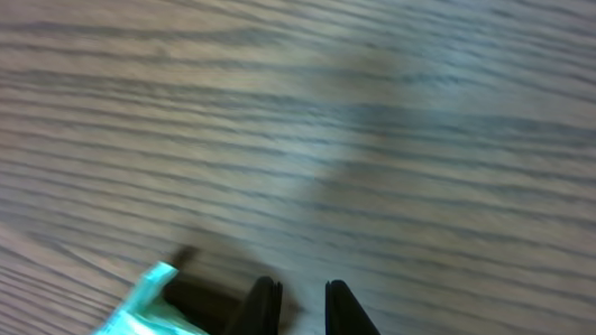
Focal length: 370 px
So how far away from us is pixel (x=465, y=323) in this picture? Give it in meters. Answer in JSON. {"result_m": 0.147}
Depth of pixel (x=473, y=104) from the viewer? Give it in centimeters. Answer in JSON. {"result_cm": 13.3}
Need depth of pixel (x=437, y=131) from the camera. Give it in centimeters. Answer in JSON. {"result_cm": 13.7}
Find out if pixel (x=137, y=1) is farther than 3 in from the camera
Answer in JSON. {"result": true}
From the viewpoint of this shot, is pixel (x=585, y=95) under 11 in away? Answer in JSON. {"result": true}
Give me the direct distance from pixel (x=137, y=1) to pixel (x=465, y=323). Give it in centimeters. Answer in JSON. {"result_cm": 19.1}
